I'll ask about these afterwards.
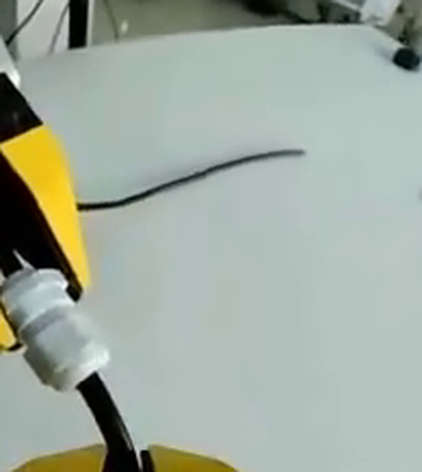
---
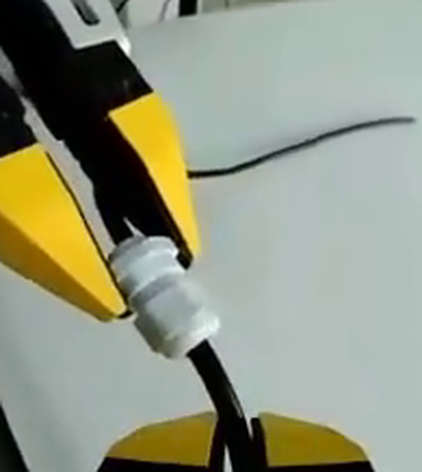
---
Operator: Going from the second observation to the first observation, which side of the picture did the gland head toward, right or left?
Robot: left
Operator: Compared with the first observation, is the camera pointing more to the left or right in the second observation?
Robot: left
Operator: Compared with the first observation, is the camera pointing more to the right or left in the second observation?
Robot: left
